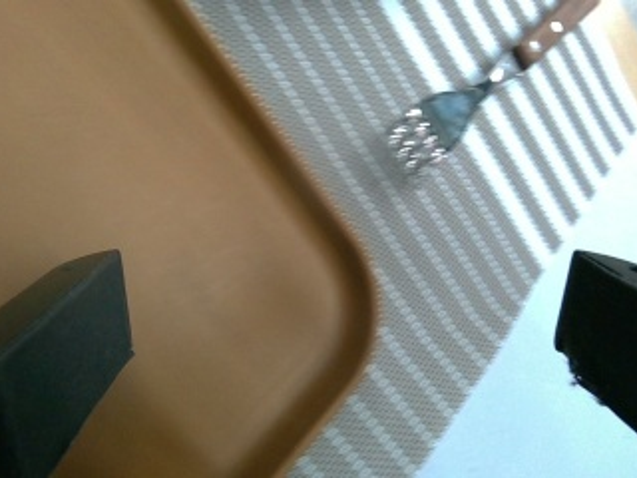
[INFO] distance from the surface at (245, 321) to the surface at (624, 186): 243 mm
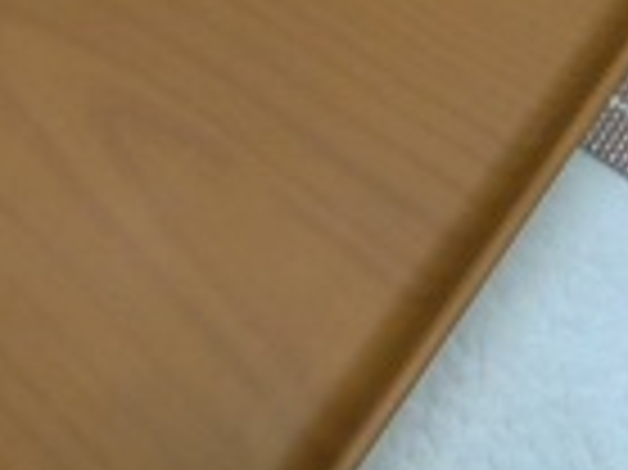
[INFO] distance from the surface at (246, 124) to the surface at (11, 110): 44 mm
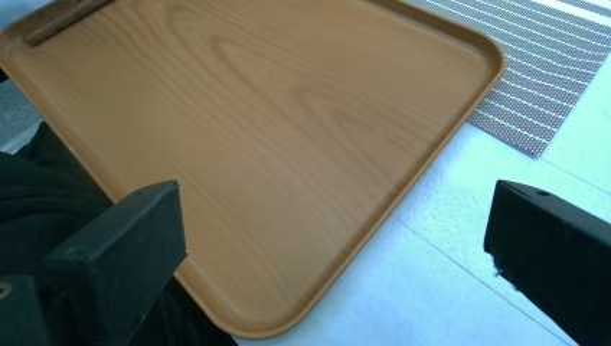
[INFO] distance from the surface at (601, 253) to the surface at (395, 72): 197 mm
